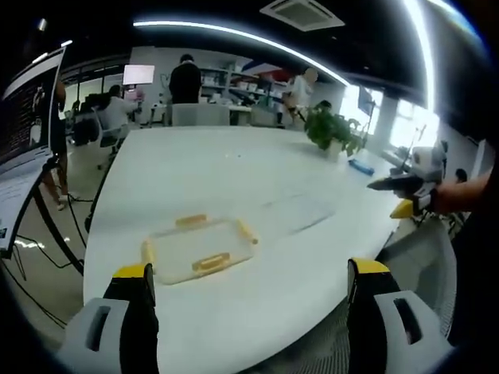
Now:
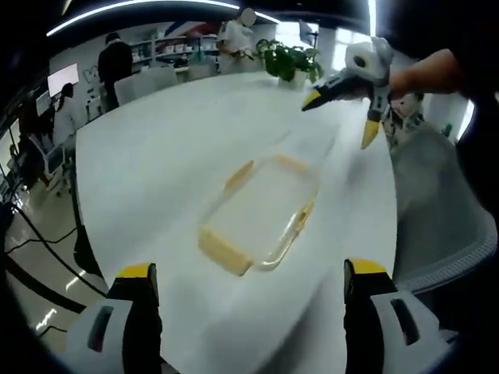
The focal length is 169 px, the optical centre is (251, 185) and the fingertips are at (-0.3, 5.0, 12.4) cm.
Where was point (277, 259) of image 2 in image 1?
[173, 281]
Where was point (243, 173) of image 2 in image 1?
[195, 221]
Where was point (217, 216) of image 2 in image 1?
[163, 239]
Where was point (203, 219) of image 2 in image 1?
[153, 235]
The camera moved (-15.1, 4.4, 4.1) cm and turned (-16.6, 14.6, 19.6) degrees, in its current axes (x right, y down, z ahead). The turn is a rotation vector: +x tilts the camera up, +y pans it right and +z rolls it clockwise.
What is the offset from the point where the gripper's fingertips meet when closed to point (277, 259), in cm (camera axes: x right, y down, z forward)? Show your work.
In image 1: (173, 281)
Lens distortion: too large to triangulate
Estimated depth ≈ 16.8 cm
Right of the camera ≈ 2.8 cm
Down from the camera ≈ 7.9 cm
Offset = (right, down, depth) - fingertips = (2.8, 7.9, 16.8) - (-0.3, 5.0, 12.4) = (3.1, 2.9, 4.4) cm
Would the fingertips close on that exact spot? no
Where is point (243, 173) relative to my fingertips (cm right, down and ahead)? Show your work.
In image 1: (195, 221)
Lens distortion: small
Without the rotation = (195, 221) rotated by (16.6, -14.6, -19.6) degrees = (154, 199)
Disparity in x = 154 - 243 = -89 px
Pixels from centre = 154 - 251 = -97 px
Depth = (focal length · move right - pixels from centre · move ahead) / disparity = (169 · (-15.1) - (-97) · 4.1) / (-89) = (-2551.9 - (-397.7)) / (-89) = -2154.2 / (-89) = 24.2 cm
Right of the camera = (x - centre x) · depth / focal length = (243 - 251) · 24.2 / 169 = -1.1 cm
Down from the camera = (y - centre y) · depth / focal length = (173 - 185) · 24.2 / 169 = -1.7 cm
Offset = (right, down, depth) - fingertips = (-1.1, -1.7, 24.2) - (-0.3, 5.0, 12.4) = (-0.8, -6.7, 11.8) cm
Would the fingertips close on that exact spot? no
